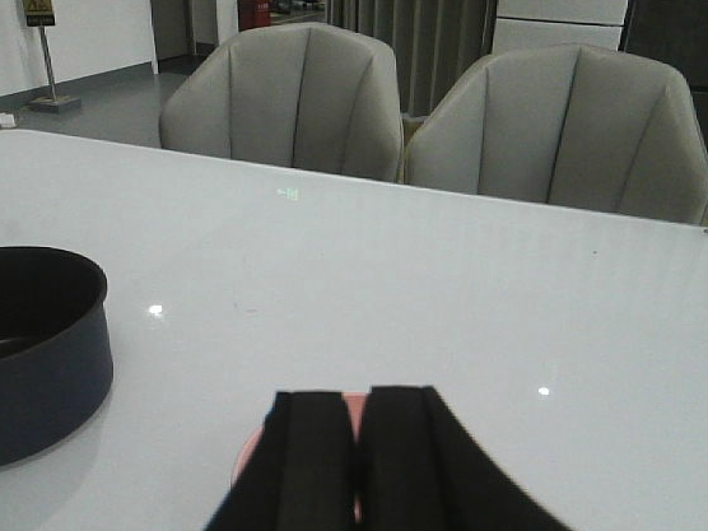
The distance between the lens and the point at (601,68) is 1.06 m.
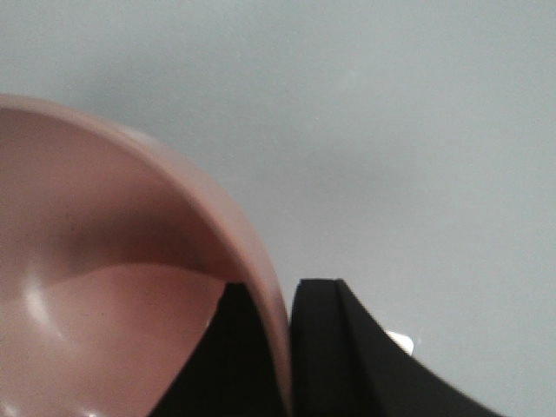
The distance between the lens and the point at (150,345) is 0.16 m.
